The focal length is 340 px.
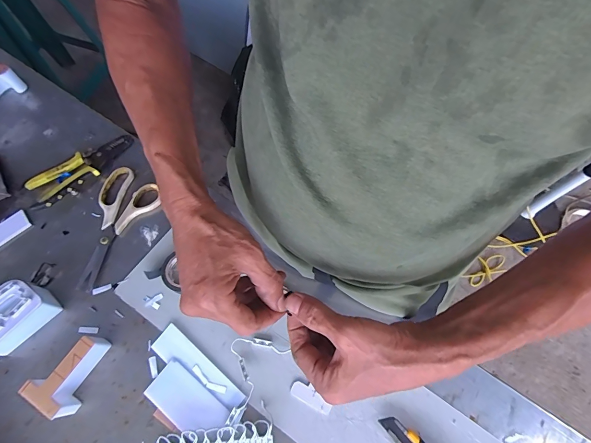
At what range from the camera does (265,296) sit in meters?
0.296

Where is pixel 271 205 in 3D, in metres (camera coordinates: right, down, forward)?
(-0.021, -0.015, 0.308)

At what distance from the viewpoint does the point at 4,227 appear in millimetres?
501

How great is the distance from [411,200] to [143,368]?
0.389m

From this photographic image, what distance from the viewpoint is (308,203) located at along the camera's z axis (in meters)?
0.266

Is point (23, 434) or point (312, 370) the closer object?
point (312, 370)

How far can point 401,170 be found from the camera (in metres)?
0.246

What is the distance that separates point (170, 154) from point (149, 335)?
27.2 centimetres

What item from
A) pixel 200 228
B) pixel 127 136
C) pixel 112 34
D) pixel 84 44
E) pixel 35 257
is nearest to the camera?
pixel 200 228

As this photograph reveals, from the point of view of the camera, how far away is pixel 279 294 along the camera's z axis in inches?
11.83

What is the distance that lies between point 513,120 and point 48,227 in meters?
0.582

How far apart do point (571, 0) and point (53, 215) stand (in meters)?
0.601

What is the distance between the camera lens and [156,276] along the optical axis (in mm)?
469

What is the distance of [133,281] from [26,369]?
161 mm

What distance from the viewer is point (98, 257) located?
19.06 inches

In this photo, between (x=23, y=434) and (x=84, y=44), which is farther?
(x=84, y=44)

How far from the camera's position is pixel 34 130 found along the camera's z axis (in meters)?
0.585

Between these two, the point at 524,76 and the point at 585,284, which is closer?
the point at 524,76

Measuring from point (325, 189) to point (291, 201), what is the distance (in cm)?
3.3

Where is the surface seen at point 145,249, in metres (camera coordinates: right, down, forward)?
(-0.215, 0.040, 0.490)

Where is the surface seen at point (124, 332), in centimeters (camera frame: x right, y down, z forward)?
(-22.5, 14.6, 44.9)

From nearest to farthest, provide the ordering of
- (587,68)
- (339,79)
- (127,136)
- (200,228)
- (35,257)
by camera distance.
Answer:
1. (587,68)
2. (339,79)
3. (200,228)
4. (35,257)
5. (127,136)

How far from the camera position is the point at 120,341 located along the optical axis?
1.457 feet
